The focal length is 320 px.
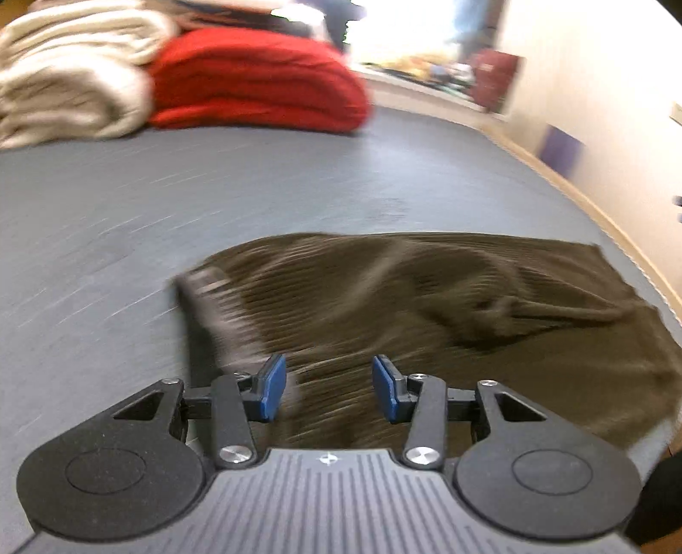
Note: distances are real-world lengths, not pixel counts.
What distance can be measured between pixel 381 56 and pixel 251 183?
4.549 feet

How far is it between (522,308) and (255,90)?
718 millimetres

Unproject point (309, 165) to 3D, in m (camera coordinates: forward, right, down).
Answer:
(0.606, -0.061, -0.219)

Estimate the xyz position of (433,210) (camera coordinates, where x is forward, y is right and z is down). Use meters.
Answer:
(0.567, 0.170, -0.121)

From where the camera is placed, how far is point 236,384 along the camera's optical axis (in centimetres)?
9.5

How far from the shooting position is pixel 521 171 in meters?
1.048

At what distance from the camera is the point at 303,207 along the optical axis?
1.560 ft

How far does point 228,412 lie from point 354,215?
1.430 ft

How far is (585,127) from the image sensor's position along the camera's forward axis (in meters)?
1.135

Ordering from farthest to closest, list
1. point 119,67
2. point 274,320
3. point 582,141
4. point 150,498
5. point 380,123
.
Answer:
point 582,141 > point 380,123 > point 119,67 > point 274,320 > point 150,498

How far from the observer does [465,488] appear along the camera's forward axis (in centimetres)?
4.8

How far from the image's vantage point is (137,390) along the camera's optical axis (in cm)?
21.4

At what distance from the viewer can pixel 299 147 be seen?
26.40 inches

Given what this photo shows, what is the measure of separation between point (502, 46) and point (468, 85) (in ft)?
1.287

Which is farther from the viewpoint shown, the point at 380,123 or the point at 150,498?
the point at 380,123

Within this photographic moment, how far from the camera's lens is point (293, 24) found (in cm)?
65.7

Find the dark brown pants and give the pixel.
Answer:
[448,315]

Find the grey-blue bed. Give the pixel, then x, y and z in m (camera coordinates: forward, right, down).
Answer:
(126, 204), at (0.397, -0.321, -0.112)

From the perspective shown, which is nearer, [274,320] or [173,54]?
[274,320]
